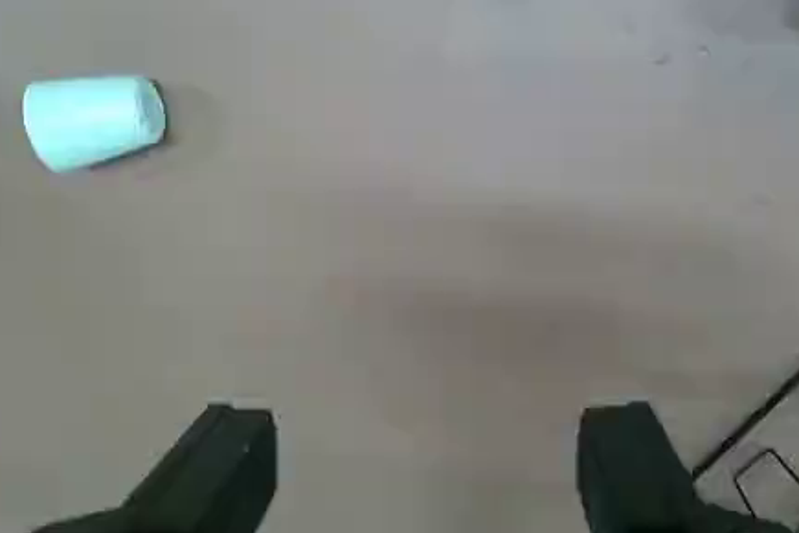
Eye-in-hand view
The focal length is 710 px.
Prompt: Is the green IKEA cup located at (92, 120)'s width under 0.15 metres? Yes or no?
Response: yes

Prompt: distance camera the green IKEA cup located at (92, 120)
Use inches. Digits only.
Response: 21.7

